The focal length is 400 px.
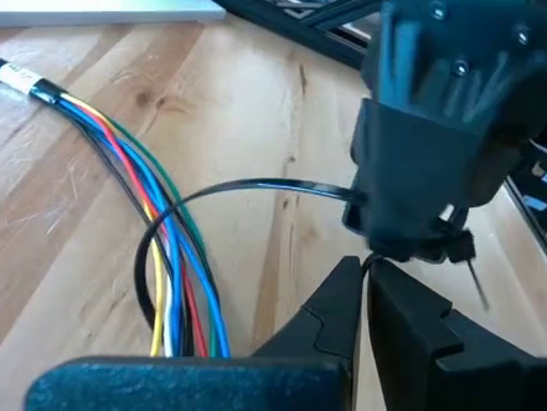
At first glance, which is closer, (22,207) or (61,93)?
(22,207)

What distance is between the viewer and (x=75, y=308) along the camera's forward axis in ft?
0.487

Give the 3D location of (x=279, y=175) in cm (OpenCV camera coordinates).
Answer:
(0.5, -1.9, 25.4)

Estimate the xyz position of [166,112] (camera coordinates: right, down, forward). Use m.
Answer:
(-0.066, -0.058, 0.261)

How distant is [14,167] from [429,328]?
0.188m

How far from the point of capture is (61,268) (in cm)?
15.8

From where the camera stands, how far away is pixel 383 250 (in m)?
0.097

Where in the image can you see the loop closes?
(328, 189)

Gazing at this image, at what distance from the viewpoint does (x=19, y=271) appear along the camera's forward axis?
0.499 feet

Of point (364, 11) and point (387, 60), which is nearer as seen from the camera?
point (387, 60)

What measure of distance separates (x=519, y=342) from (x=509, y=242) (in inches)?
4.20

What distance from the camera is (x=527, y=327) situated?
23.2 centimetres

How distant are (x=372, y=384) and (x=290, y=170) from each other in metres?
0.141

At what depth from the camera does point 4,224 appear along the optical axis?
0.538ft

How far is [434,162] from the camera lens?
0.321 feet

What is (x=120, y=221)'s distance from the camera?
0.185 m

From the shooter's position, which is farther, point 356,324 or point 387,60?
point 387,60

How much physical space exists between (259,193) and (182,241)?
0.064 metres
